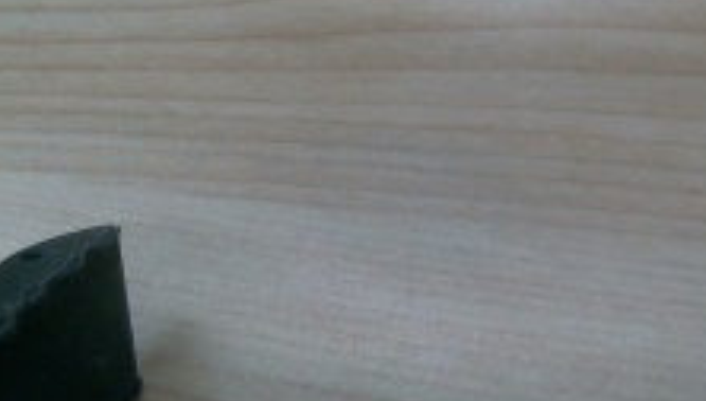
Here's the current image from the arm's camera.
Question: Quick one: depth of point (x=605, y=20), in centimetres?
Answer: 12 centimetres

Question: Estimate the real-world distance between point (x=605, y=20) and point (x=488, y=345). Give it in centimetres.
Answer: 6 centimetres

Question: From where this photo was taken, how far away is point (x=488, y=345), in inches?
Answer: 4 inches

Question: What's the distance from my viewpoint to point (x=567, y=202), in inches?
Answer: 4 inches

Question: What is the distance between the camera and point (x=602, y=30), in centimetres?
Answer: 12 centimetres

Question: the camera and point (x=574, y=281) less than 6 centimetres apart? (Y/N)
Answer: N

